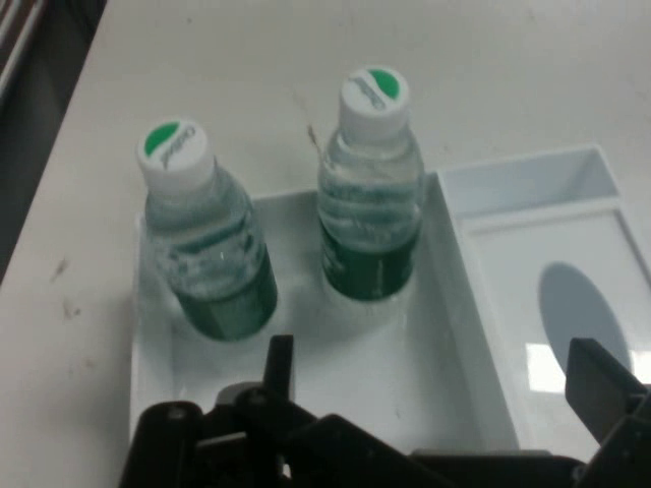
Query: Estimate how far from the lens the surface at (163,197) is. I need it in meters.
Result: 0.277
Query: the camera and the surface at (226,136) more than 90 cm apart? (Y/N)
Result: N
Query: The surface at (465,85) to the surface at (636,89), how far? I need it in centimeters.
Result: 13.9
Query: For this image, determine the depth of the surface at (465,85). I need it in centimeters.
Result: 52.9
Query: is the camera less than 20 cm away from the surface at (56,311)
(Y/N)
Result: N
